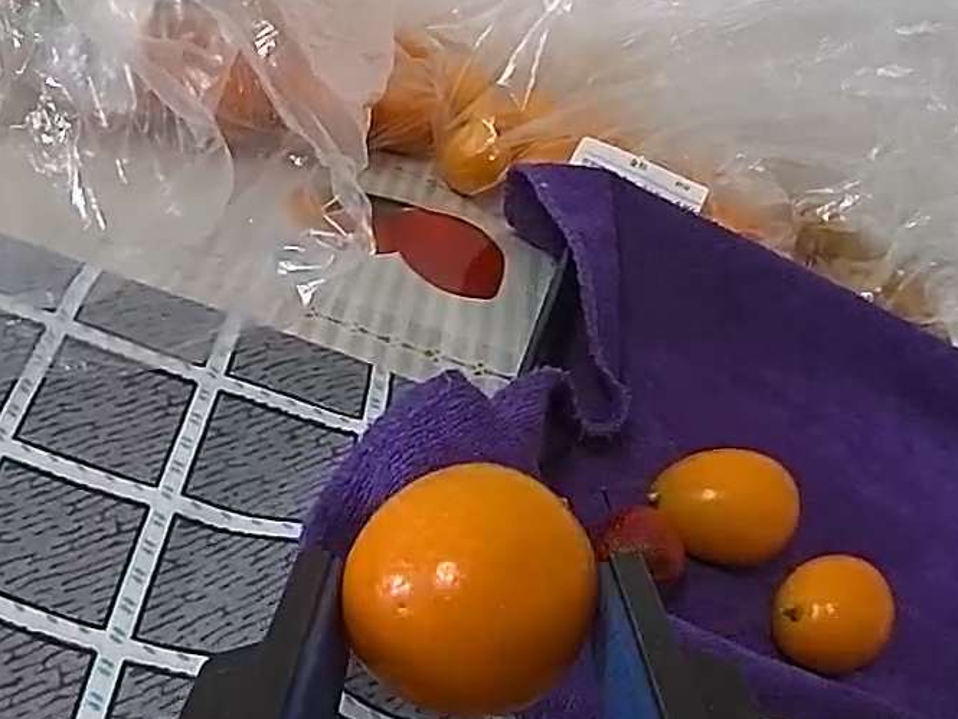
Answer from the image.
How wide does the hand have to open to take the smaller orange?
32 mm

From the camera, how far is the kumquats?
199 mm

